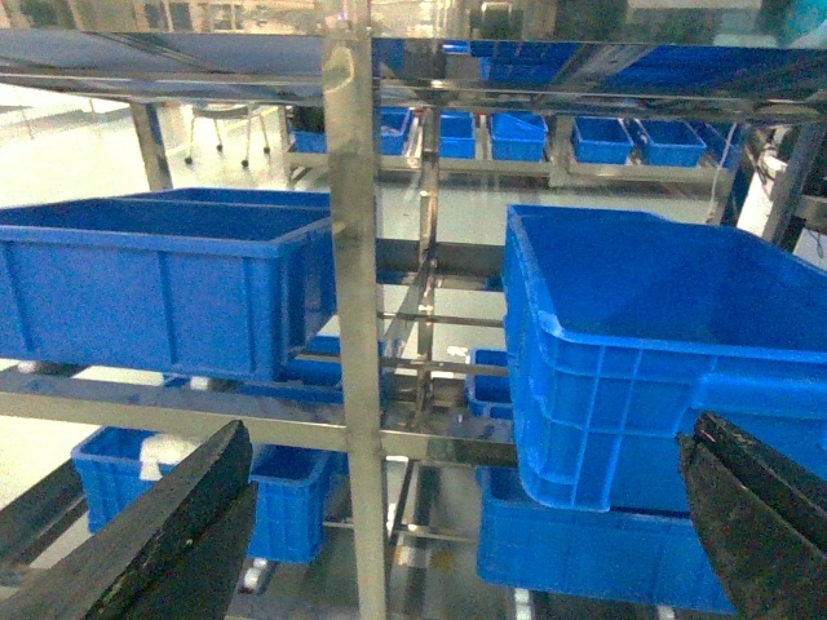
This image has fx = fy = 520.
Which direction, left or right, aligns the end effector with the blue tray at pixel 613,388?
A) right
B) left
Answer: A
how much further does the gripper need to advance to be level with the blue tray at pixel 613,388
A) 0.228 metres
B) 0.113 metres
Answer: A
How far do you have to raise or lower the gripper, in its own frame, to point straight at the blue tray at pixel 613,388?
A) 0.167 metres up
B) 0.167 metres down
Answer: B
